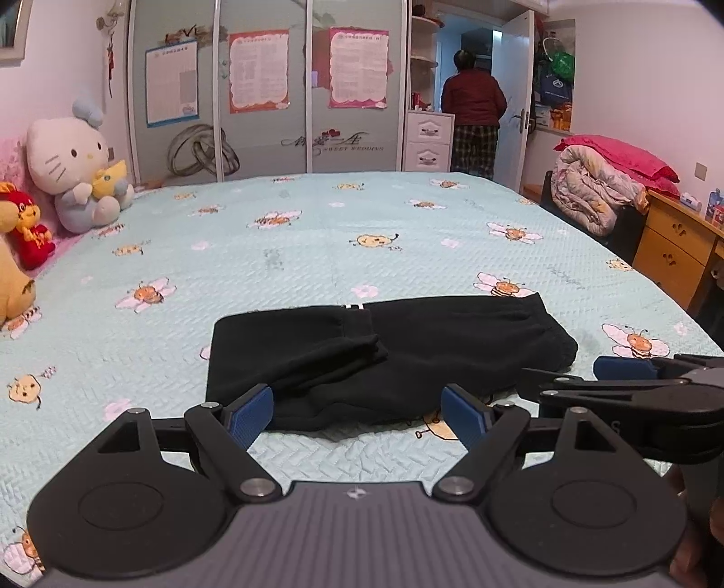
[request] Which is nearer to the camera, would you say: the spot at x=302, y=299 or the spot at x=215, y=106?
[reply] spot at x=302, y=299
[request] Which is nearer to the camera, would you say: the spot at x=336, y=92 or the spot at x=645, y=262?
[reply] spot at x=645, y=262
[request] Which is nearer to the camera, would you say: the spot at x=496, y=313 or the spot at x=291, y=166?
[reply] spot at x=496, y=313
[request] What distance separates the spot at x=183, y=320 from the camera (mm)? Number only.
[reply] 557
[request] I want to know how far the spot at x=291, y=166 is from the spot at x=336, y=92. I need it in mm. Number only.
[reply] 639
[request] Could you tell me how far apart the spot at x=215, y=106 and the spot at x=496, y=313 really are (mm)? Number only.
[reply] 2306
